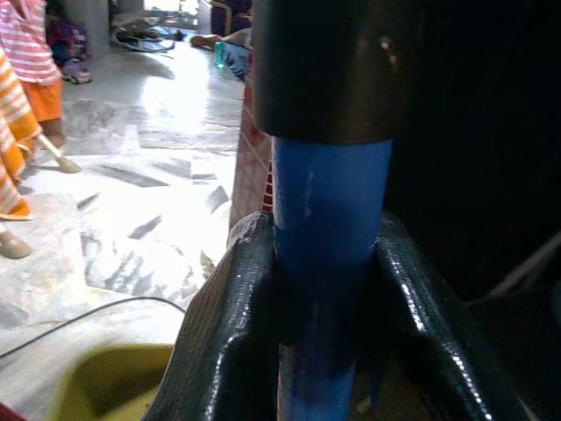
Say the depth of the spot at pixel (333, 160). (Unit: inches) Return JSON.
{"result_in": 2.2}
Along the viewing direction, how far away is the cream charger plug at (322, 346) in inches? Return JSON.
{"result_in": null}
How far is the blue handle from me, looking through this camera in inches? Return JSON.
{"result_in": 2.4}
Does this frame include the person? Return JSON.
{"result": true}
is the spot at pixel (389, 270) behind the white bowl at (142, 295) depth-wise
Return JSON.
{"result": null}
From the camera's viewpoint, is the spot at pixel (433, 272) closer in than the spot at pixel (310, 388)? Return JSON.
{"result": true}
